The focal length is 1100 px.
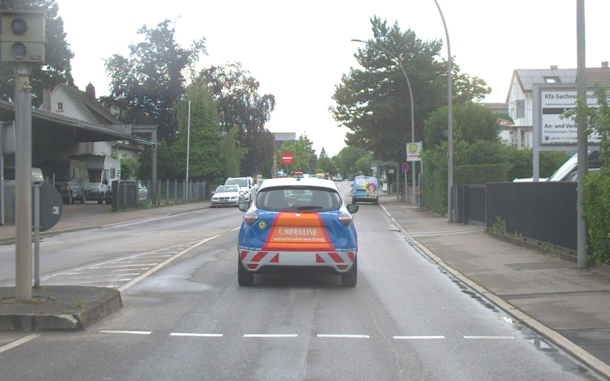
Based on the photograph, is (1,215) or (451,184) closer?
(1,215)

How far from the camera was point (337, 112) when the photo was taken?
7864 centimetres

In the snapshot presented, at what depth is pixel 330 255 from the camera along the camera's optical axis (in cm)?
1473

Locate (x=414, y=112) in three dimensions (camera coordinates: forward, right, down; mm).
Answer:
(77985, 7731, -5479)

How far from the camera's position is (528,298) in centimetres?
1438

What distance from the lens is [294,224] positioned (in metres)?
14.9

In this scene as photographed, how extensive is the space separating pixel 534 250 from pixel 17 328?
15.1 metres

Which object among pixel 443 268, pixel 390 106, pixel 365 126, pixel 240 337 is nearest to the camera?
pixel 240 337

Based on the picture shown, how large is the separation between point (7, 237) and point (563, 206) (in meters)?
15.4

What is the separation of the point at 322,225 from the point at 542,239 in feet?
31.4

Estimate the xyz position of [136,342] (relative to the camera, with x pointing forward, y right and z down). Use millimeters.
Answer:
(10380, -1593, 1423)

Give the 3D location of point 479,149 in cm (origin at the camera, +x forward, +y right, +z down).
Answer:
(4459, 705, -165)

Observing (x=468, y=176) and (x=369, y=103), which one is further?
(x=369, y=103)

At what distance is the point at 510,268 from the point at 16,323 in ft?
36.3

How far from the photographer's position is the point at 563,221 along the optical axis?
20.9 m

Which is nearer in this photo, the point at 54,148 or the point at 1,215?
the point at 1,215

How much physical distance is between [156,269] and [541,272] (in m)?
6.53

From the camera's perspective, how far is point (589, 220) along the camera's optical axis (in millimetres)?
17481

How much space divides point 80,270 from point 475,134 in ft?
96.5

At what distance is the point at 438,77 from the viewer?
7840 cm

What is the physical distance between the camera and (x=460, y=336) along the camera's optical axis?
11.2m

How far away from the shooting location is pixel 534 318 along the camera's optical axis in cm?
1226

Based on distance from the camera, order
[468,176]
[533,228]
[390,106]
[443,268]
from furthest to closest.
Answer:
[390,106] → [468,176] → [533,228] → [443,268]
